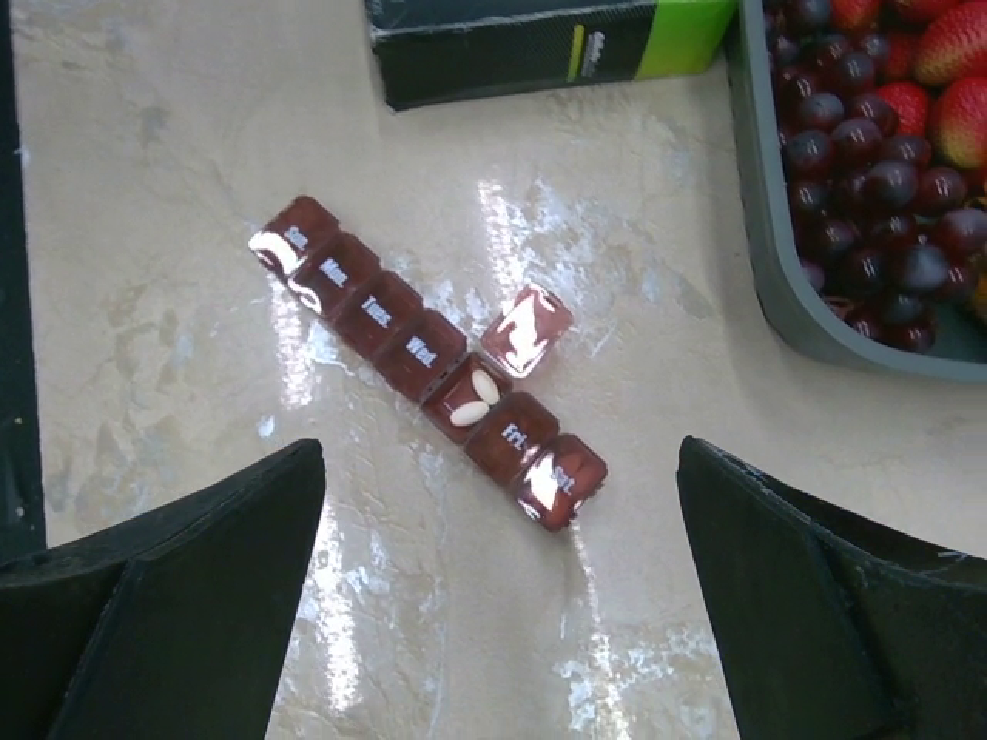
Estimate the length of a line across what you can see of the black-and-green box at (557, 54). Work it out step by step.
Physical size ≈ 18.0 cm
Endpoints: (375, 54), (713, 54)
Size in the image = 713 − 375 = 338 px
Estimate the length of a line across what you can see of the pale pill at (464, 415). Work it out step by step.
Physical size ≈ 2.0 cm
Endpoints: (451, 423), (488, 404)
Size in the image = √((488 − 451)² + (423 − 404)²) = 42 px
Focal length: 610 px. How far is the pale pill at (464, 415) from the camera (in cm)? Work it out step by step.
Distance from the camera = focal length × physical size ÷ size in the image = 610 × 2.0 ÷ 42 = 29.0 cm
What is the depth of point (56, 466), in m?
0.287
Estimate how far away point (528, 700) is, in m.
0.269
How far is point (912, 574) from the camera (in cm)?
7.2
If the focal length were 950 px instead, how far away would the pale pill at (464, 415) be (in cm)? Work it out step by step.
Distance from the camera = focal length × physical size ÷ size in the image = 950 × 2.0 ÷ 42 = 45.2 cm
